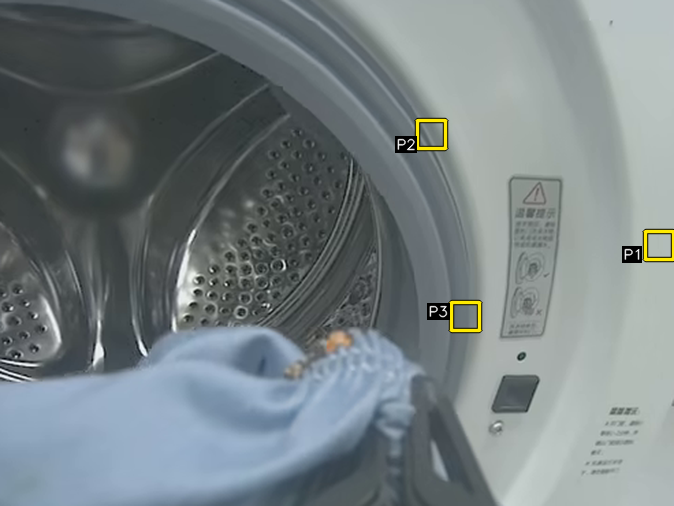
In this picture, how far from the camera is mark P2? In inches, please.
10.3in

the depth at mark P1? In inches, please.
11.5in

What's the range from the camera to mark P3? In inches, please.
11.7in

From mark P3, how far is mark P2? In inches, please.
3.3in

